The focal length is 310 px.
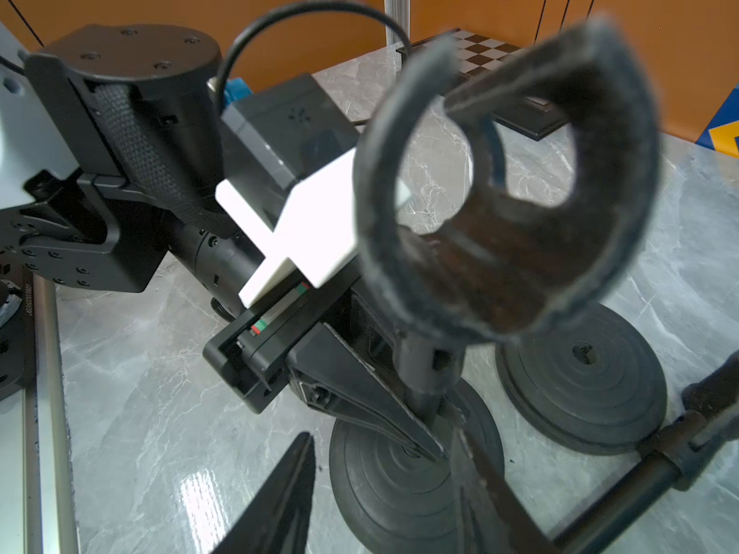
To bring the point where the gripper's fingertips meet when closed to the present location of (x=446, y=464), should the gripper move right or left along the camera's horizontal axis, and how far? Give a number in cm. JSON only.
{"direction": "right", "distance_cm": 4.0}

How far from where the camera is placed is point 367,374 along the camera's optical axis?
13.5 centimetres

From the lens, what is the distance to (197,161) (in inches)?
5.64

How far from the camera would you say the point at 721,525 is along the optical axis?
0.17m

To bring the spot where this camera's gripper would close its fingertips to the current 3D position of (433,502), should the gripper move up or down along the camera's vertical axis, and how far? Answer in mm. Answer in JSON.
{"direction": "down", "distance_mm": 69}

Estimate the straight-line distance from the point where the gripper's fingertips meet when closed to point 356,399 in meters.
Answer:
0.04

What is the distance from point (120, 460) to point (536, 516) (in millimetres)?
279

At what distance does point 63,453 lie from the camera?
23.9cm

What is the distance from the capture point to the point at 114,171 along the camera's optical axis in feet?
0.49

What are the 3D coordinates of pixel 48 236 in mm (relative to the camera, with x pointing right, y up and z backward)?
(-167, 20, -171)

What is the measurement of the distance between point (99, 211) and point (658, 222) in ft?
1.51

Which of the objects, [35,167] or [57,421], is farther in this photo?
[57,421]

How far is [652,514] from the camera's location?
17.7 cm

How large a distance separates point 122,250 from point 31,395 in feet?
0.66

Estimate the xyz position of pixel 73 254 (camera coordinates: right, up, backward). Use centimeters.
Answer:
(-15.4, 1.1, -17.0)

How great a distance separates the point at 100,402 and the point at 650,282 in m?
0.47

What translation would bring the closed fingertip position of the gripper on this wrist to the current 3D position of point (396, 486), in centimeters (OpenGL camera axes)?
(1.0, -6.5, -8.6)

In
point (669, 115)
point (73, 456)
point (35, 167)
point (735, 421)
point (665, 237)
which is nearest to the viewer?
point (35, 167)

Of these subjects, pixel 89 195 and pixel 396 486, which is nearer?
pixel 89 195

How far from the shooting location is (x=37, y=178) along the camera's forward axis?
0.493ft

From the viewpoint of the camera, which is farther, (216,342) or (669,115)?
(669,115)

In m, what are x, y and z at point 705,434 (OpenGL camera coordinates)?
(0.197, -0.086, -0.172)

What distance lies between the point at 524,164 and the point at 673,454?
316 millimetres

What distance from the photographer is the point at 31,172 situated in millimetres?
147

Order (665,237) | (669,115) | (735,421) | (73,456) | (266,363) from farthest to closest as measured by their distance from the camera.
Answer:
(669,115), (665,237), (73,456), (735,421), (266,363)

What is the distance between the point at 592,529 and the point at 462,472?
143 millimetres

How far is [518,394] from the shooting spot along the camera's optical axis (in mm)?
213
